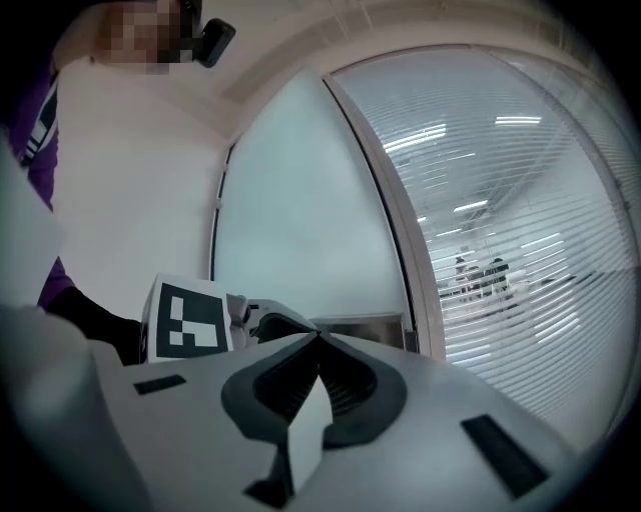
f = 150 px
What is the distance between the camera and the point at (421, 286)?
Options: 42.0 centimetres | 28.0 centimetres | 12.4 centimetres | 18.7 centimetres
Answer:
28.0 centimetres
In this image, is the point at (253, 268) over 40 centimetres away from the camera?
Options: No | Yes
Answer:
Yes
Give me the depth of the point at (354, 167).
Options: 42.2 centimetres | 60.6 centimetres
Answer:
42.2 centimetres
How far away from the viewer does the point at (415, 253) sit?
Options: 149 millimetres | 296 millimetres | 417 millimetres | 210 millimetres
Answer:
296 millimetres
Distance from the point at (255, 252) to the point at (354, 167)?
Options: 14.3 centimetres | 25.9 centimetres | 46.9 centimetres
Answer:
46.9 centimetres
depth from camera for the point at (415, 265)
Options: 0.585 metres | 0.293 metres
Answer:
0.293 metres
